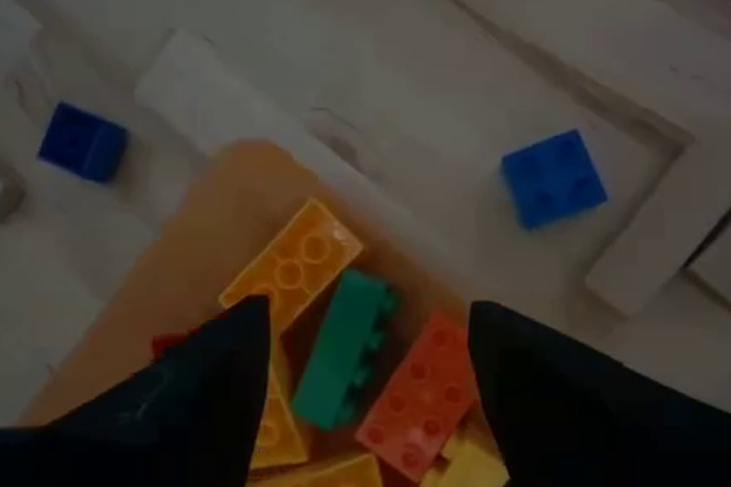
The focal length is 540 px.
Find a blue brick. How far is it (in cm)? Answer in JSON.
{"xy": [549, 173], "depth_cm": 22.0}
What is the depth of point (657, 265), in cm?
21.4
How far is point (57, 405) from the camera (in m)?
0.22
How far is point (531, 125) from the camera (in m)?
0.24
